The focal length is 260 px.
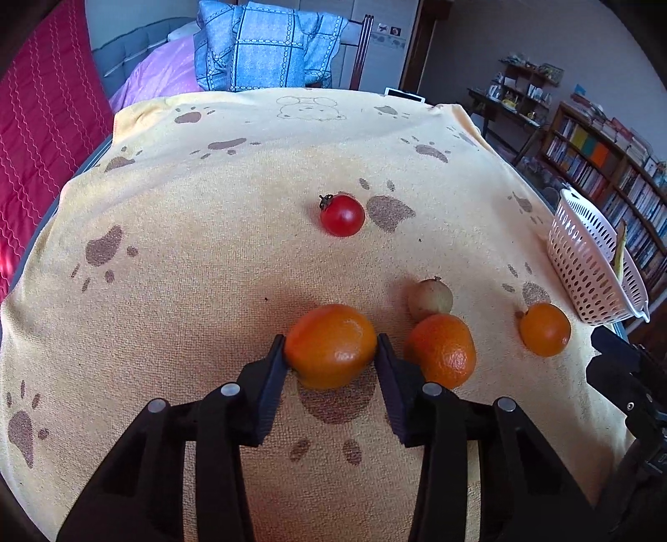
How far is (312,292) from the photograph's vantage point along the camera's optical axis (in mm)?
147

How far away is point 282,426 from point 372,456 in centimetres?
4.5

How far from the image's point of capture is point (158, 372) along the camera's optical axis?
104 millimetres

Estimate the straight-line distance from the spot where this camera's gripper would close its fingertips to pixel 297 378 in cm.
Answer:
3.0

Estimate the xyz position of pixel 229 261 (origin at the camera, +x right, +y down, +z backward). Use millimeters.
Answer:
(-62, -9, -150)

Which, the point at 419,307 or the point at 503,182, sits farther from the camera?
the point at 503,182

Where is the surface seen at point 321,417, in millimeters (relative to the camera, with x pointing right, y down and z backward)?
(-4, 67, -108)

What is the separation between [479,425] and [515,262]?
0.192m

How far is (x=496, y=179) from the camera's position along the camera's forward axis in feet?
0.942

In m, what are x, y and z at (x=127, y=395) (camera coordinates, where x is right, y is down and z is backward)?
(-0.106, 0.063, -0.091)

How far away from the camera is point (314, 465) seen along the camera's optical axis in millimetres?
92

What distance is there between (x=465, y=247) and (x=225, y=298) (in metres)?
0.184

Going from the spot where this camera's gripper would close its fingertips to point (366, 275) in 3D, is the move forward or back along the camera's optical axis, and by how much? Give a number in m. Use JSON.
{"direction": "forward", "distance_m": 0.030}

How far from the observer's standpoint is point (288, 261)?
15.7 centimetres

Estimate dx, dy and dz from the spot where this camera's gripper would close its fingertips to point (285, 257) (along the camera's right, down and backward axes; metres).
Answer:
(-0.028, -0.046, -0.028)

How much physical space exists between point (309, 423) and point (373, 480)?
0.138 feet

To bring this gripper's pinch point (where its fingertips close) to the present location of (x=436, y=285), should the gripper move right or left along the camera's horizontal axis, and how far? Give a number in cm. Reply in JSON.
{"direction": "right", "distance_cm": 5.9}

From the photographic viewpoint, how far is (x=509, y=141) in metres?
2.070

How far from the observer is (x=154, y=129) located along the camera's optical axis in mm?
248

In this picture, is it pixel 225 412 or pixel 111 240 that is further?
pixel 111 240

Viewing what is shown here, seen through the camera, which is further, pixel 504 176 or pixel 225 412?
pixel 504 176

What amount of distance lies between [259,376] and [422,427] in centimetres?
5.7

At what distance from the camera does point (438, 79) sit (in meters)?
3.239

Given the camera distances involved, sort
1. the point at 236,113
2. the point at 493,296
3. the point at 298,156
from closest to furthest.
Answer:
the point at 493,296 < the point at 298,156 < the point at 236,113

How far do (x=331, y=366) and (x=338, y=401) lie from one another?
3.0 cm

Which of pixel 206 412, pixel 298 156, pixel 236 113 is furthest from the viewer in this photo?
pixel 236 113

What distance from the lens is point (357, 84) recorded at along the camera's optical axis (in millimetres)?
592
